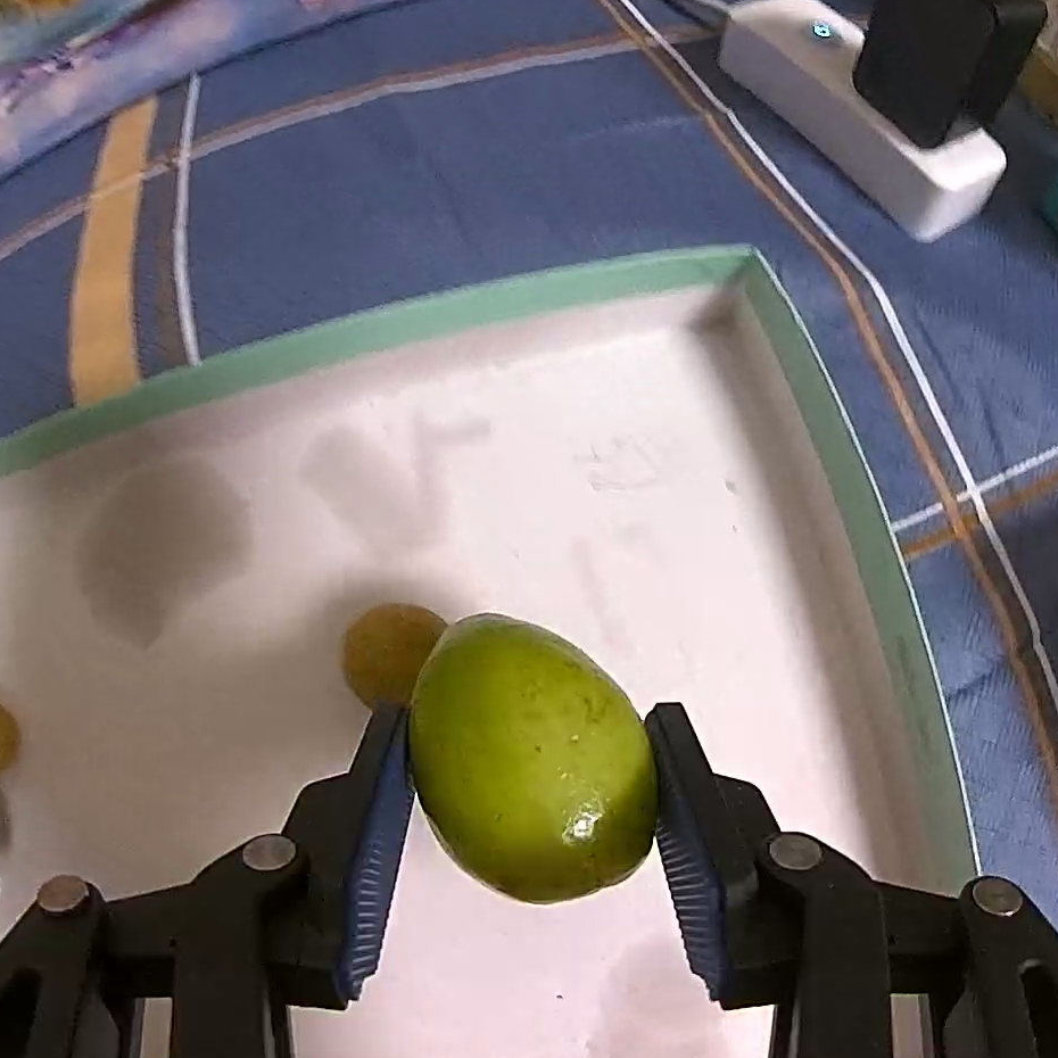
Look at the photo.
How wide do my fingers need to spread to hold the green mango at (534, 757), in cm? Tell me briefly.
3.5 cm, roughly.
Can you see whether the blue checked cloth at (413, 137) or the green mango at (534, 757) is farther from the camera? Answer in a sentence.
The blue checked cloth lies farther out.
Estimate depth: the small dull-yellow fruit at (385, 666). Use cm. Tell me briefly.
14.3 cm.
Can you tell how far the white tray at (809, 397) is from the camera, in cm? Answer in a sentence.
It's roughly 15.4 cm from the lens.
